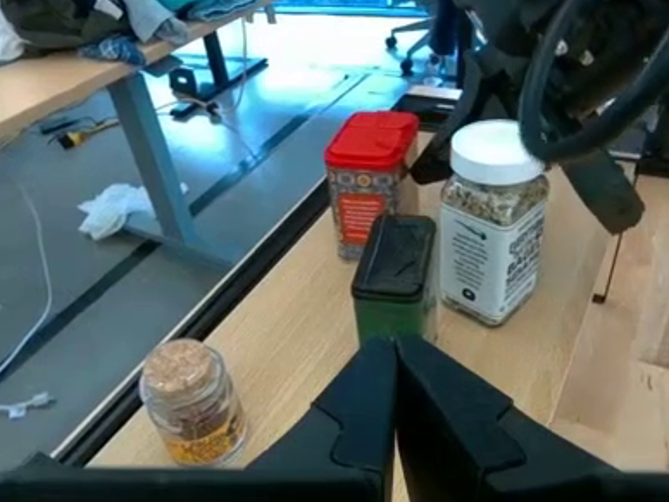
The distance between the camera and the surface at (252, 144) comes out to 2.7 m.
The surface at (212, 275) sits 1.9 m from the camera.
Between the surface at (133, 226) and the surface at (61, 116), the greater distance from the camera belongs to the surface at (61, 116).
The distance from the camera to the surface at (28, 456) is 1.4 m.
